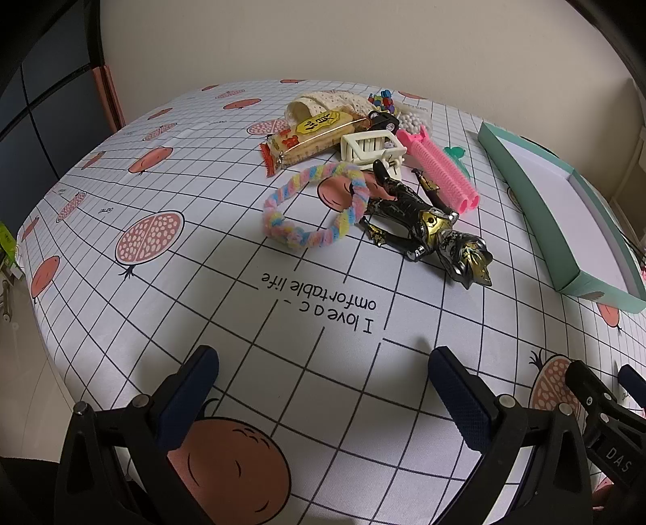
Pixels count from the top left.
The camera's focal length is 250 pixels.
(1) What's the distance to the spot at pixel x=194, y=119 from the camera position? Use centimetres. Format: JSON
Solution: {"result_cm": 32.9}
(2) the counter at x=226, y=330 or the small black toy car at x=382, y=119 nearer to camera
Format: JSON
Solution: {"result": "counter"}
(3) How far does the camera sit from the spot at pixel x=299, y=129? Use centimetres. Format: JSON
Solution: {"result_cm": 17.4}
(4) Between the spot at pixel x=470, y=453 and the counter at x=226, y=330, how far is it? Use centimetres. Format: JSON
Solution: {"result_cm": 13.2}
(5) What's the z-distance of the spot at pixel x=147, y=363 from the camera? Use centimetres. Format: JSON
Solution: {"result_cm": 10.2}
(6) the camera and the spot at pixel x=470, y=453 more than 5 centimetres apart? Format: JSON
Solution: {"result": true}
